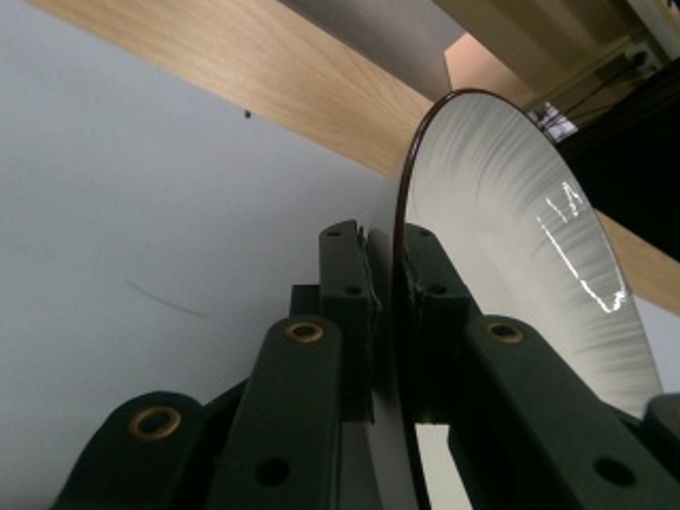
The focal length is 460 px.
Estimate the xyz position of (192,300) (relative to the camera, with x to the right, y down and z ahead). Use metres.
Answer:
(-0.036, 0.011, 0.112)

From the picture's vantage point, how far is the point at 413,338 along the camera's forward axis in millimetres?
80

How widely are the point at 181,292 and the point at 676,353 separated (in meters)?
0.40

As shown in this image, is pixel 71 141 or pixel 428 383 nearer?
pixel 428 383

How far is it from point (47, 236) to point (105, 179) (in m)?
0.02

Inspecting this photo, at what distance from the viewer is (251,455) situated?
0.163ft

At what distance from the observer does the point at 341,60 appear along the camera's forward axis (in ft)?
0.75

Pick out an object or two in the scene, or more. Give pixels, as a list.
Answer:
- bowl (515, 256)

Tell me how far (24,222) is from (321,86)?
147 mm

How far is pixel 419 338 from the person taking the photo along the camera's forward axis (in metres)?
0.08

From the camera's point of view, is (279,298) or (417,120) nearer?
(279,298)

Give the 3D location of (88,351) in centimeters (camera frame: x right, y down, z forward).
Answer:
(-5.2, 2.0, 9.3)

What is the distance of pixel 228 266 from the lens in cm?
12.3

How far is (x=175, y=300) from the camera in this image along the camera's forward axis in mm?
109

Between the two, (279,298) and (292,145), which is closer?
(279,298)

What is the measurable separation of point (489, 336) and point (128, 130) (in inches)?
4.02

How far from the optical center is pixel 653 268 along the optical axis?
451 mm

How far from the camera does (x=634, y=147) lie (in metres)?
1.46
